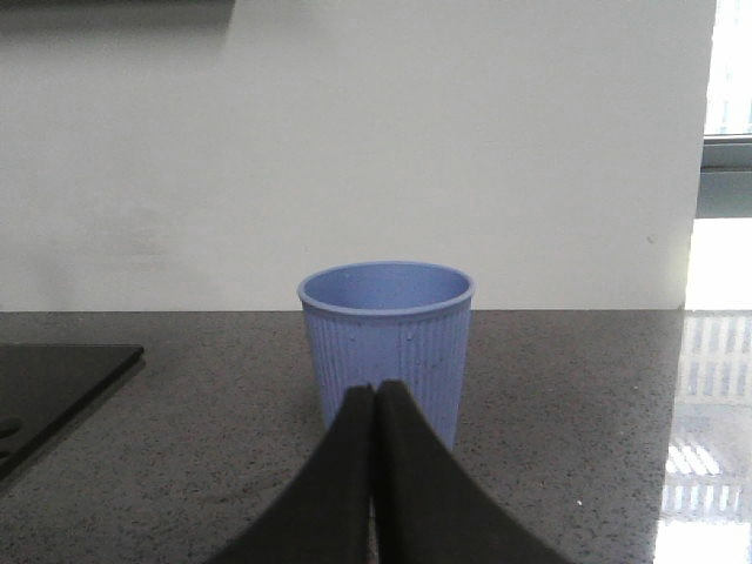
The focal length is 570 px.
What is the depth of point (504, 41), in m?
0.489
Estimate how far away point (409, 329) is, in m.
0.233
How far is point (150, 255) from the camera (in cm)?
55.5
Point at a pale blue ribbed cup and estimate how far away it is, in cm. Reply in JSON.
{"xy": [382, 320], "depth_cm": 22.9}
